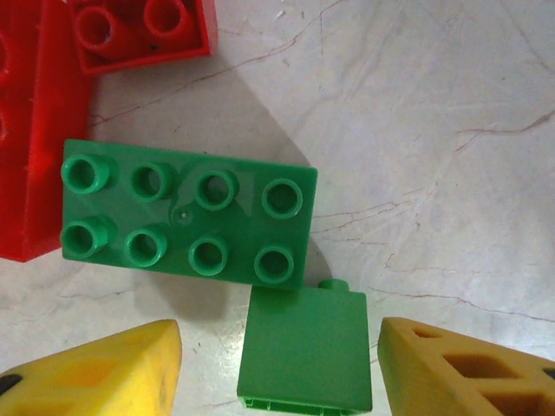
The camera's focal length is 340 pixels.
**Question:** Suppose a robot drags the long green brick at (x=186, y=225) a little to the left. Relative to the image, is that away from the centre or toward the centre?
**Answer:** away from the centre

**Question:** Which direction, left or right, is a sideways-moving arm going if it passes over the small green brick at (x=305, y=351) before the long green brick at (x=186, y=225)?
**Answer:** left

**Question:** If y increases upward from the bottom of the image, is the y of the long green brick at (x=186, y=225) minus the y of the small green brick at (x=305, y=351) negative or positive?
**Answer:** positive

